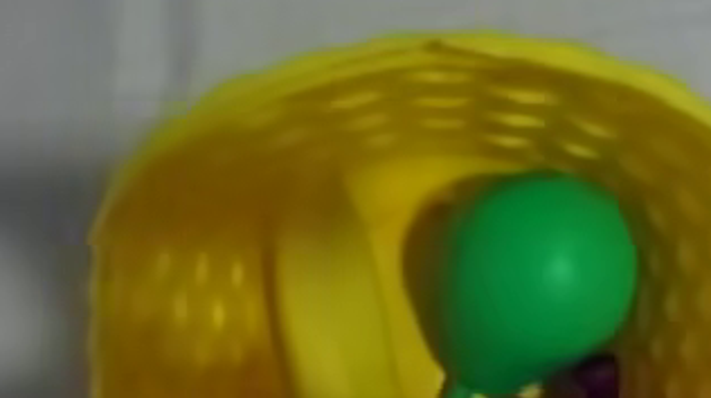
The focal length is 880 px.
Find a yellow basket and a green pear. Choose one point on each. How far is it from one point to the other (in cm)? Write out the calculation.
Yellow basket: at (154, 376), depth ~ 25.6 cm
Green pear: at (534, 275), depth ~ 27.4 cm
Difference in the image plane ~ 12.1 cm
Depth difference = 27.4 - 25.6 = 1.8 cm
Total distance = sqrt(difference in the image plane**2 + depth difference**2) = sqrt(12.1**2 + 1.8**2) = 12.2 cm
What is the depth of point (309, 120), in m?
0.26
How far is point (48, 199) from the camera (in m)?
0.36
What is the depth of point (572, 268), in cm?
27.3
